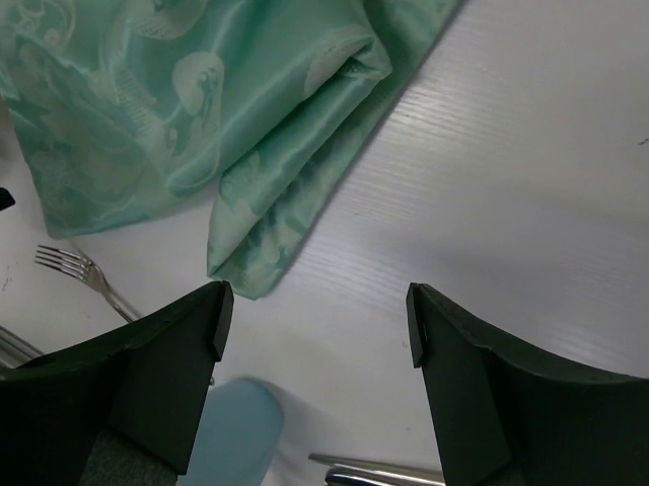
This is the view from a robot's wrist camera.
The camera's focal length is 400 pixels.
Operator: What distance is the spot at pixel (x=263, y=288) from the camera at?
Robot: 263 mm
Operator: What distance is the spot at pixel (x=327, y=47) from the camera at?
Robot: 170 mm
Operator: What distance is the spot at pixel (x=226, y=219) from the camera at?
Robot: 242 mm
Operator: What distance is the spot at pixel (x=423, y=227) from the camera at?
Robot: 212 mm
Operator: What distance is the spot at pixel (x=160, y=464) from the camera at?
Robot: 97 mm
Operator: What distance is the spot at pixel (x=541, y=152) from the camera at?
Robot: 181 mm
